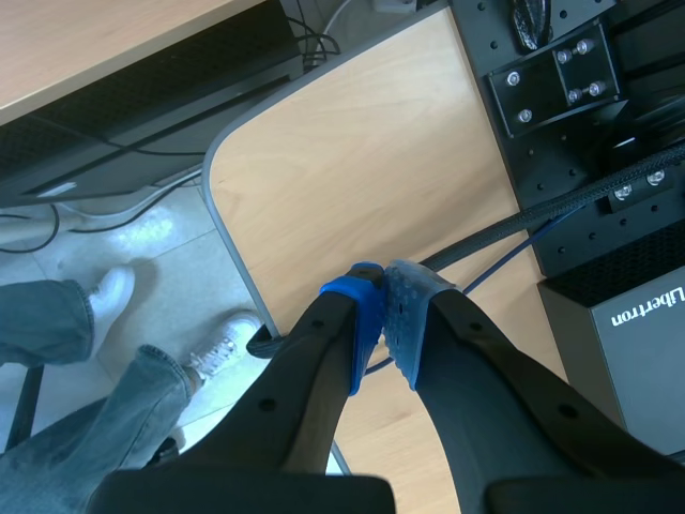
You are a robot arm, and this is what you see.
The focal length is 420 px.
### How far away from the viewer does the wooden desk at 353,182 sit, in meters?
approximately 0.349 meters

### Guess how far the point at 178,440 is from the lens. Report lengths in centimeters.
approximately 114.2 centimeters

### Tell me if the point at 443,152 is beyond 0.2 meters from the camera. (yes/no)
yes

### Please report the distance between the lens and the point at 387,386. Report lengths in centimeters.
approximately 39.0 centimeters

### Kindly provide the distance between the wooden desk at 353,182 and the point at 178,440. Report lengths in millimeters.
approximately 1070 millimeters

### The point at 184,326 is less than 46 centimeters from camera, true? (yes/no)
no

